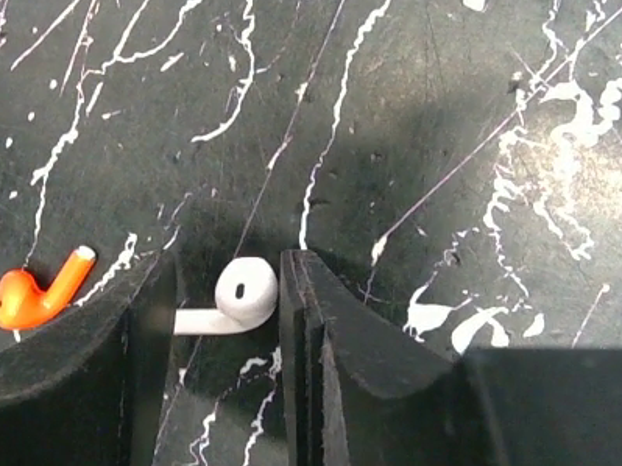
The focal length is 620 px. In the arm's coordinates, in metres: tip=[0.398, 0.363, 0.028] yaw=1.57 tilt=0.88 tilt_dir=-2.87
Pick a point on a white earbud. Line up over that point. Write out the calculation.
White earbud: pixel (247, 289)
Going straight down, the gripper lands at: (231, 259)
Error right in the image ≈ 0.005 m
Error up in the image ≈ -0.006 m
Image right, in the arm's axes = (cos(yaw), sin(yaw)) = (cos(1.57), sin(1.57)) = (0.001, 1.000)
Image up, in the arm's axes = (-sin(yaw), cos(yaw)) = (-1.000, 0.001)
Move = error right · image right + error up · image up = 0.005 · (0.001, 1.000) + (-0.006) · (-1.000, 0.001) = (0.006, 0.005) m
Target = tip + move = (0.398, 0.363) + (0.006, 0.005) = (0.404, 0.368) m
Distance to move = √(0.006² + 0.005²) = 0.008 m
Already lined up (within 0.02 m)? 0.008 < 0.02, so yes
